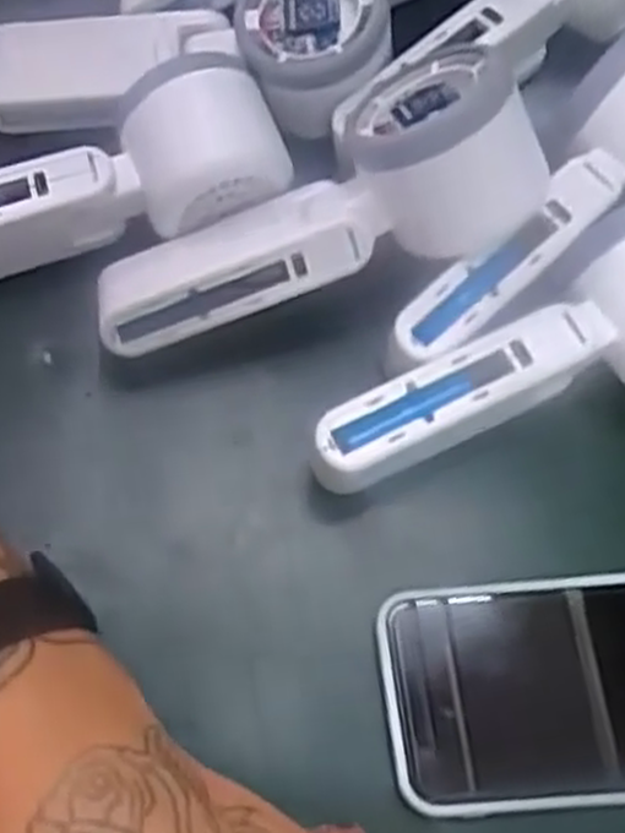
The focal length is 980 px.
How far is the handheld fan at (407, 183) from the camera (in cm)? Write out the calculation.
Endpoints: (97, 300), (533, 126)
Actual size: about 16.9 cm
Size in pixels = sqrt((533 - 97)^2 + (300 - 126)^2) = 469 px
Depth = focal length * actual size / size in pixels = 980 * 16.9 / 469 = 35.3 cm
